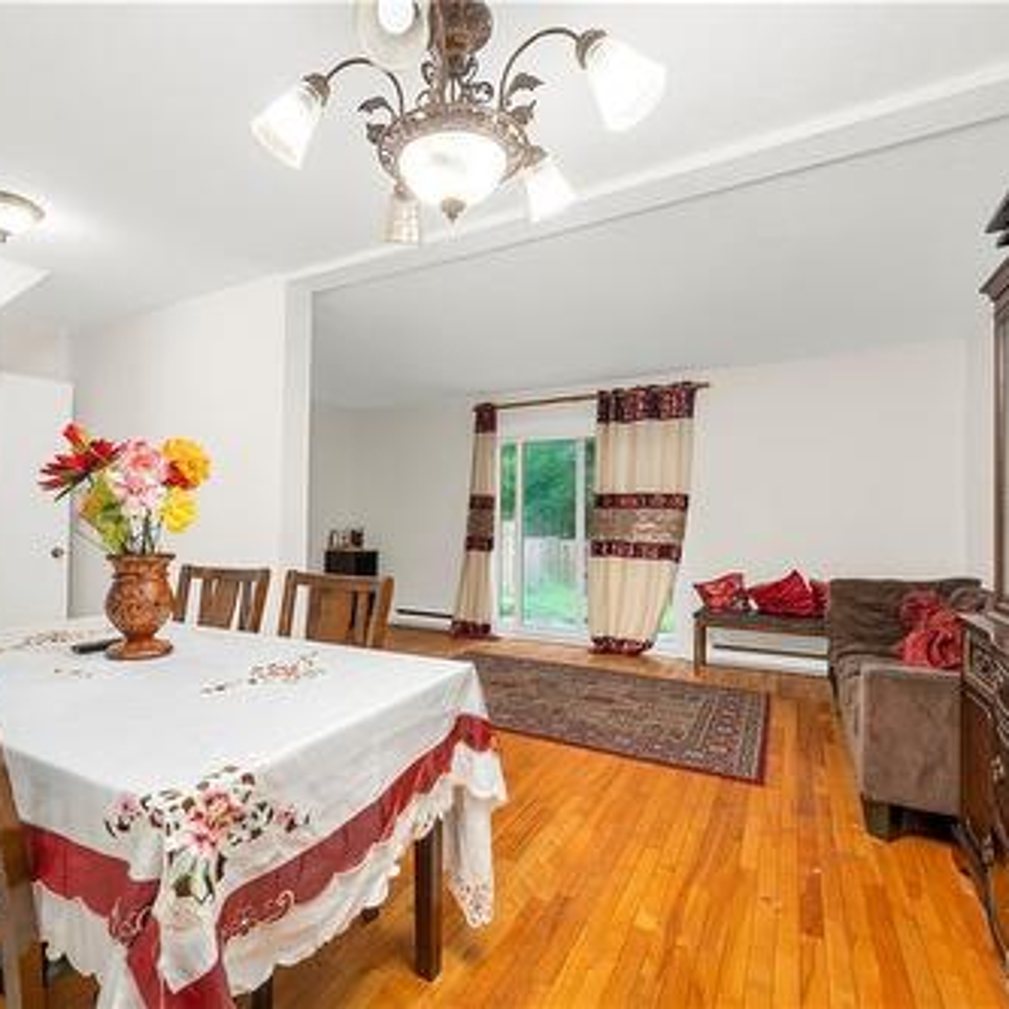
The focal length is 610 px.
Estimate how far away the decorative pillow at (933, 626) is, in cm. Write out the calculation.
Endpoints: (929, 592), (929, 669)
Real size ≈ 27.8 cm
Apparent size = 669 − 592 = 77 px
Distance from the camera = focal length × real size / apparent size = 610 × 27.8 / 77 = 220.2 cm
